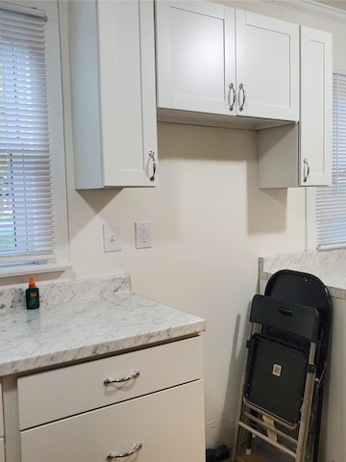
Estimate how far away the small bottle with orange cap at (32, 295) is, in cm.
191.4
